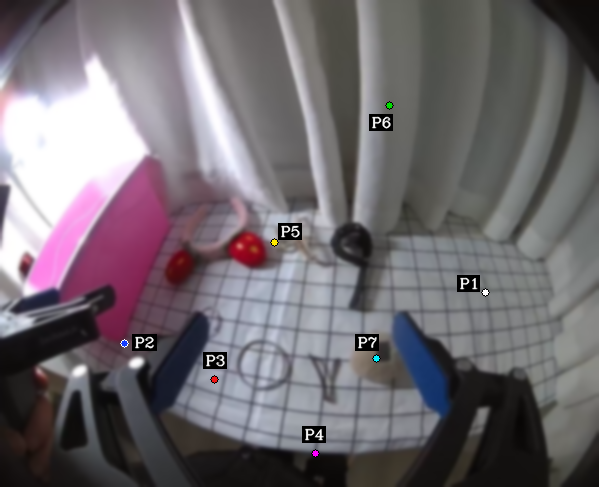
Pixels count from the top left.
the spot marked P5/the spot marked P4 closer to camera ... The spot marked P4
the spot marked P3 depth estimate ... 29 cm
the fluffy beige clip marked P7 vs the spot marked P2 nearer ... The fluffy beige clip marked P7
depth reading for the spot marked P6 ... 22 cm
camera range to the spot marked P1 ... 31 cm
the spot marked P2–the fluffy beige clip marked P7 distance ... 44 cm
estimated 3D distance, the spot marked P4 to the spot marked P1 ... 38 cm
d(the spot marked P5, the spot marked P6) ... 30 cm
